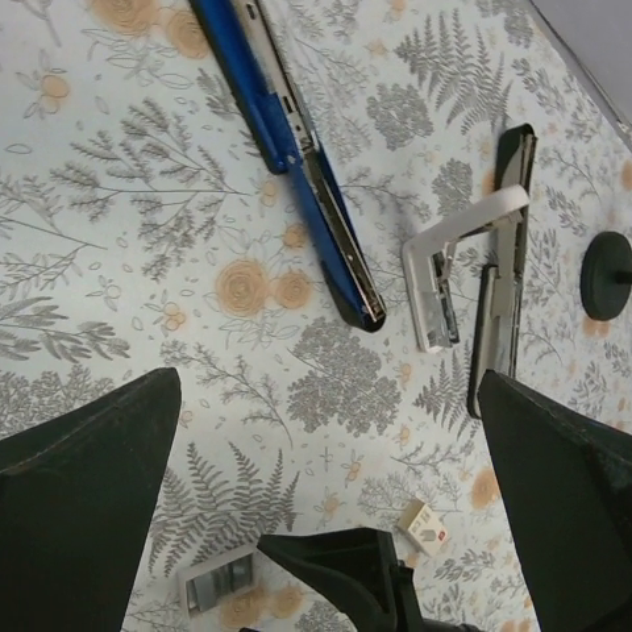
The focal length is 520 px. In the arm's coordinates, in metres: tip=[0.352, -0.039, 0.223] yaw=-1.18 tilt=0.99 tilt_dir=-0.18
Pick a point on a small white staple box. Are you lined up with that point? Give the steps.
Small white staple box: pixel (419, 520)
Where the gripper would land if lowered straight down: (117, 325)
Error right in the image: about 0.258 m
Error up in the image: about -0.197 m
Image right, in the arm's axes = (cos(yaw), sin(yaw)) = (cos(-1.18), sin(-1.18)) = (0.381, -0.925)
Image up, in the arm's axes = (-sin(yaw), cos(yaw)) = (0.925, 0.381)
Move = error right * image right + error up * image up = 0.258 * (0.381, -0.925) + (-0.197) * (0.925, 0.381) = (-0.084, -0.314) m
Goal = tip + move = (0.352, -0.039) + (-0.084, -0.314) = (0.268, -0.353) m
Length of the move = sqrt((-0.084)^2 + (-0.314)^2) = 0.325 m
Lined up (within 0.02 m)? 0.325 >= 0.02, so no
